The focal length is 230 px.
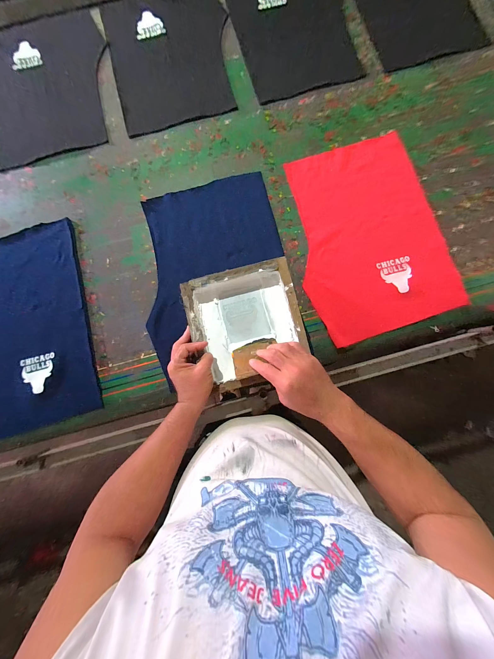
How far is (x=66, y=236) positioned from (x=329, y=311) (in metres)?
0.680

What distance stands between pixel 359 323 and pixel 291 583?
468 millimetres

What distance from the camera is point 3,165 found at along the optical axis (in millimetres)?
601

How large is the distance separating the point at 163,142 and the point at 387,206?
608 mm

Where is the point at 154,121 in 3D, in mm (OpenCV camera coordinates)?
(-251, -566, 613)

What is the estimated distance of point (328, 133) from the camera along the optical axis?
600 millimetres

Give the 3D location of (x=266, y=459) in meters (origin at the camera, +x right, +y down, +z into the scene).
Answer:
(0.030, 0.196, 0.339)

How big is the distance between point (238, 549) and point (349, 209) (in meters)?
0.674

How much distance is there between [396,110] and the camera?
604 mm

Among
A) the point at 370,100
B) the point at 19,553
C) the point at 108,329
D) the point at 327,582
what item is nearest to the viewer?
the point at 327,582

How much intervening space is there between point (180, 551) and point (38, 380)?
1.695 feet

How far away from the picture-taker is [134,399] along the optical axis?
0.530 metres

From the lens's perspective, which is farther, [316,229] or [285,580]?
[316,229]

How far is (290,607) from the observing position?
18.5 cm

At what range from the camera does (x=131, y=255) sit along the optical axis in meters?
0.563

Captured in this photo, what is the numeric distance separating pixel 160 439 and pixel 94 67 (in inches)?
39.25

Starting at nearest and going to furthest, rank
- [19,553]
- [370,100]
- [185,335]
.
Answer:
[185,335] → [370,100] → [19,553]

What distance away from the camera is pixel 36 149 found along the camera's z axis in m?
0.616

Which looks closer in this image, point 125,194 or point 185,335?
point 185,335

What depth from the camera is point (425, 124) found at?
591 mm

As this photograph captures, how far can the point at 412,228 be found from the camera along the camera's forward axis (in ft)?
1.837

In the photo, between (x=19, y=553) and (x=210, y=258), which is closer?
(x=210, y=258)

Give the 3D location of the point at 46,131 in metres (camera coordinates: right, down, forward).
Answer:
(-0.550, -0.540, 0.617)
